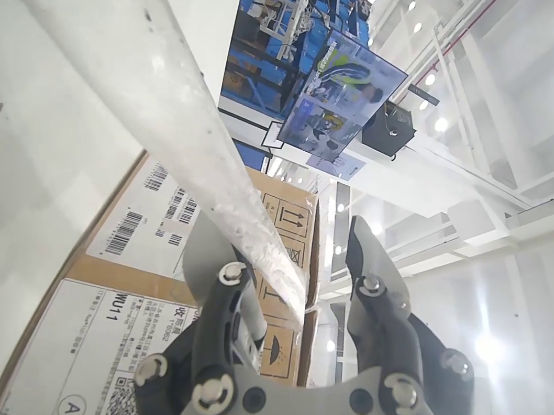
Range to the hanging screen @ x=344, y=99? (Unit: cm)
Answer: 251.8 cm
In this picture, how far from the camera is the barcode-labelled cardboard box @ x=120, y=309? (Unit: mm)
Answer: 155 mm
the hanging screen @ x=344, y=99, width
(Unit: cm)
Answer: 77.3 cm
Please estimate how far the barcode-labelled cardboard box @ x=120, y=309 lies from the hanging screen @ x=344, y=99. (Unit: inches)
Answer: 108.2 in
